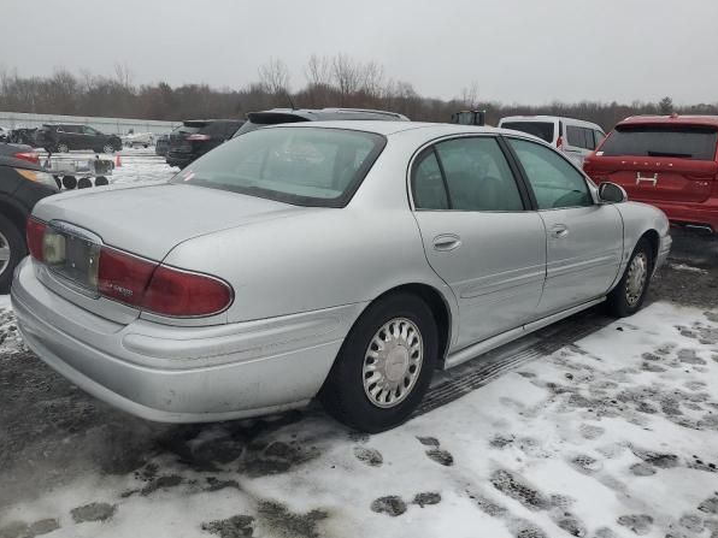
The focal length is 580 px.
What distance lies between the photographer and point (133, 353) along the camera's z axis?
84.1 inches

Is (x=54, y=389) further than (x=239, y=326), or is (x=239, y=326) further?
(x=54, y=389)

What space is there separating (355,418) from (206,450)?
2.32 feet

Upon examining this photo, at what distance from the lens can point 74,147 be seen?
112 ft

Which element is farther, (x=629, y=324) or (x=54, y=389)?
(x=629, y=324)

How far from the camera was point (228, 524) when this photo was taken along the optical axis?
86.0 inches

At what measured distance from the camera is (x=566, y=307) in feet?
13.3

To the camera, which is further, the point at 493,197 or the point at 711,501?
the point at 493,197

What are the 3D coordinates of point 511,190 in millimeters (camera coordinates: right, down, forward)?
(916, -470, 3469)

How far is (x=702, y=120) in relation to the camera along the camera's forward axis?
665 cm

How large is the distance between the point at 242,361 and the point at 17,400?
1.66 metres

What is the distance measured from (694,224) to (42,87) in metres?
84.2

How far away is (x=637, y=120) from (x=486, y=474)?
6.05m

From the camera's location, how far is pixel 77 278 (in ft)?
8.04

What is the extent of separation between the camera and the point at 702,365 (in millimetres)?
3887

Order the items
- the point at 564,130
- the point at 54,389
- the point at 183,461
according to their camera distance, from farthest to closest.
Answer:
the point at 564,130 > the point at 54,389 > the point at 183,461

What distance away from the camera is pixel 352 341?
257 centimetres

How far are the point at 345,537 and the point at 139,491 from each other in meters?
0.87

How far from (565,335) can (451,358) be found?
1662 mm

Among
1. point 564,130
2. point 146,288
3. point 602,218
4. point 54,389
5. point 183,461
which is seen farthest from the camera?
point 564,130

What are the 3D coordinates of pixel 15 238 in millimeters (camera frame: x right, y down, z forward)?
(-2795, -245, 4730)

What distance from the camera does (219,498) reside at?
2330mm

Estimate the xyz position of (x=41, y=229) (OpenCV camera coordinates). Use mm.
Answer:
(-1497, -188, 2745)
